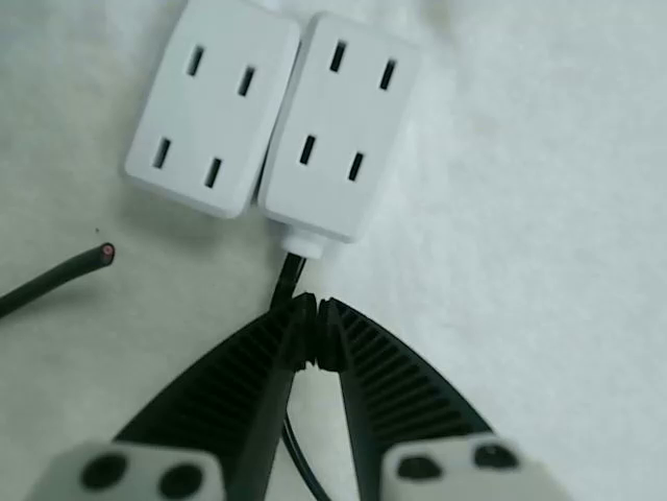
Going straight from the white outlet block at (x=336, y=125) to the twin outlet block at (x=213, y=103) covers 0.03 m.
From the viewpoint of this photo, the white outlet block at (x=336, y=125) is 0.11 m away.
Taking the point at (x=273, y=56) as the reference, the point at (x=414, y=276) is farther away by 0.03 m.
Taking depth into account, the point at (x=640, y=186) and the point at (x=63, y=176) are 0.16 m apart.
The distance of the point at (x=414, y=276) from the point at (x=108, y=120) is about 0.09 m.
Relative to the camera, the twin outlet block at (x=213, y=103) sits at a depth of 0.11 m.
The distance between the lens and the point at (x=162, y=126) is 0.11 m.
